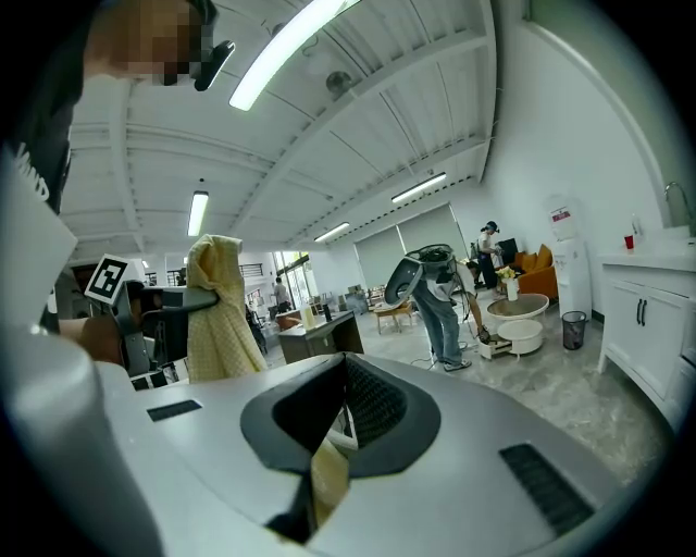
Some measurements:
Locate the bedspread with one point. I'd need a view that shows the bedspread, and this one doesn't.
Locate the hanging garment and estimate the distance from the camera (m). column 219, row 310, 0.20 m
